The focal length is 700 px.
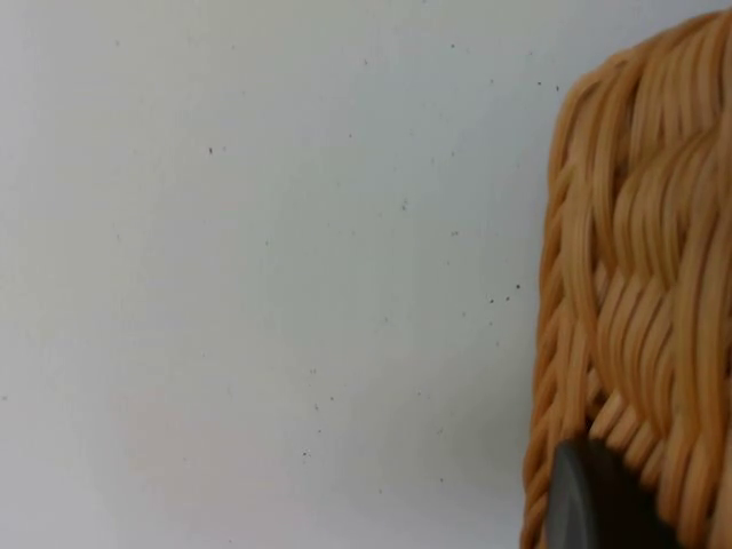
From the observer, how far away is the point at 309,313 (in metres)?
0.187

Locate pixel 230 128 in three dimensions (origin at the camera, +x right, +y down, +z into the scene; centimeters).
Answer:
(-3.4, -3.8, 16.9)

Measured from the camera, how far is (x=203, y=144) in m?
0.167

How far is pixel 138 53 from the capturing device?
0.157 metres

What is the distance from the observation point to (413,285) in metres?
0.199

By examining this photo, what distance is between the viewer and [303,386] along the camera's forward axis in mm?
190

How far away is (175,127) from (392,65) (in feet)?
0.190

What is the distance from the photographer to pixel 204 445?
184 mm

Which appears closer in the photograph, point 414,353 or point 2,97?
point 2,97

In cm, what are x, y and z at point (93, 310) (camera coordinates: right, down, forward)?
(-6.5, 0.5, 16.5)

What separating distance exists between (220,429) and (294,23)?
4.09 inches

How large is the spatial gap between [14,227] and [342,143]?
3.11 inches

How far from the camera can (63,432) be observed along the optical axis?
167 mm

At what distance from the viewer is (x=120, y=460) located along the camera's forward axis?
0.575 feet

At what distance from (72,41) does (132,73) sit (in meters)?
0.013

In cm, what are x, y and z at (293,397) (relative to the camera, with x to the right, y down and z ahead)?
(-2.1, 3.0, 19.0)

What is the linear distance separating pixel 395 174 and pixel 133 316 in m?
0.076

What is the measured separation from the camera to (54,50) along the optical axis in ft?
0.492

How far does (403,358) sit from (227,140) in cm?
7.8
